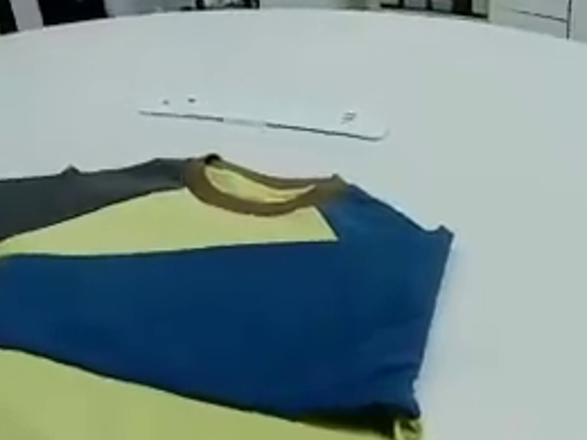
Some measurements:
For this image, determine the depth of the white table @ [558, 215].
Answer: 0.355 metres
camera-to-blue sleeve @ [220, 312] minus camera-to-garment @ [152, 398]?
Answer: 0.048 metres
Which lies at the greater depth: pixel [123, 312] or the flat template @ [263, 120]?
Answer: The flat template @ [263, 120]
